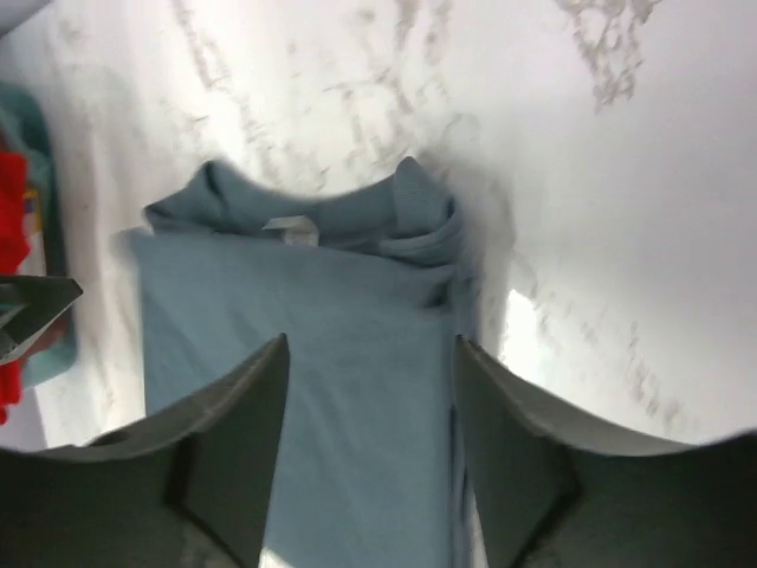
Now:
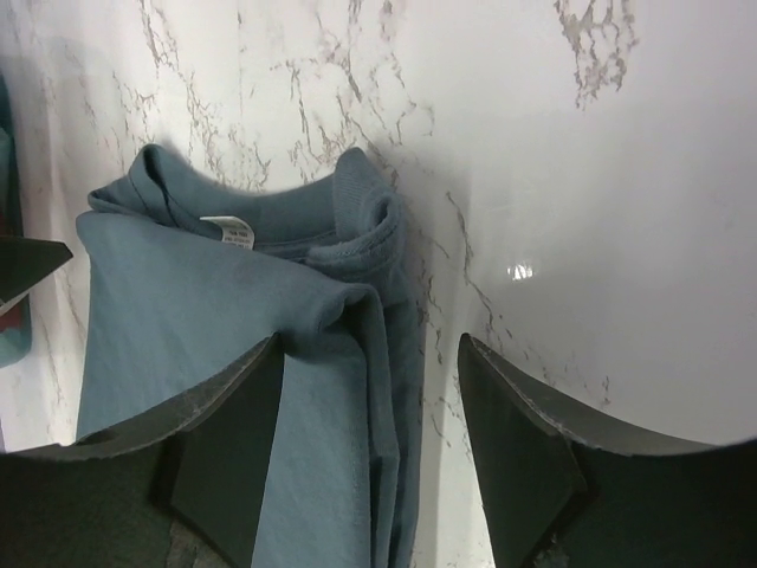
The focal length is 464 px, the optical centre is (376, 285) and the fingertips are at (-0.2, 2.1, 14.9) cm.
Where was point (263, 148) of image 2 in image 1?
[319, 158]
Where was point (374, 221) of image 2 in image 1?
[444, 218]
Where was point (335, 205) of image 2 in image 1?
[397, 205]
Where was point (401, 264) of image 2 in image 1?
[467, 249]
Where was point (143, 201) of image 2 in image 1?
[202, 212]
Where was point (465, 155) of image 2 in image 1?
[506, 155]
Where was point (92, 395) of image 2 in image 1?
[152, 392]
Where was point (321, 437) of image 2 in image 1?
[403, 387]
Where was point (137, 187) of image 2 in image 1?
[196, 199]
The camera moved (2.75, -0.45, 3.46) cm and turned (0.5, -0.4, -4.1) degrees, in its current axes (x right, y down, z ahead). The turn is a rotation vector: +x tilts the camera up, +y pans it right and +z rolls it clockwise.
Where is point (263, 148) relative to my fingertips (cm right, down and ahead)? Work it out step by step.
In image 1: (319, 158)
Lens distortion: small
Corrected for the turn = (319, 158) rotated by (-0.5, 0.4, 4.1) degrees = (331, 159)
Disparity in x = 331 - 263 = 68 px
Pixels from centre = 331 - 376 = -45 px
Depth = (focal length * move right - pixels from centre * move ahead) / disparity = (464 * 2.75 - (-45) * 3.46) / 68 = (1276 - (-155.7)) / 68 = 1431.7 / 68 = 21.1 cm
Right of the camera = (x - centre x) * depth / focal length = (263 - 376) * 21.1 / 464 = -5.1 cm
Down from the camera = (y - centre y) * depth / focal length = (148 - 285) * 21.1 / 464 = -6.2 cm
Offset = (right, down, depth) - fingertips = (-5.1, -6.2, 21.1) - (-0.2, 2.1, 14.9) = (-4.9, -8.3, 6.2) cm
Is that point where the fingertips would close? no
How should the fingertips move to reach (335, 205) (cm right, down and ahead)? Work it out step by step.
In image 1: (397, 205)
Lens distortion: small
Corrected for the turn = (397, 205) rotated by (-0.5, 0.4, 4.1) degrees = (406, 211)
Disparity in x = 406 - 335 = 71 px
Pixels from centre = 406 - 376 = 30 px
Depth = (focal length * move right - pixels from centre * move ahead) / disparity = (464 * 2.75 - 30 * 3.46) / 71 = (1276 - 103.8) / 71 = 1172.2 / 71 = 16.5 cm
Right of the camera = (x - centre x) * depth / focal length = (335 - 376) * 16.5 / 464 = -1.5 cm
Down from the camera = (y - centre y) * depth / focal length = (205 - 285) * 16.5 / 464 = -2.8 cm
Offset = (right, down, depth) - fingertips = (-1.5, -2.8, 16.5) - (-0.2, 2.1, 14.9) = (-1.3, -4.9, 1.6) cm
Is that point where the fingertips would close? no
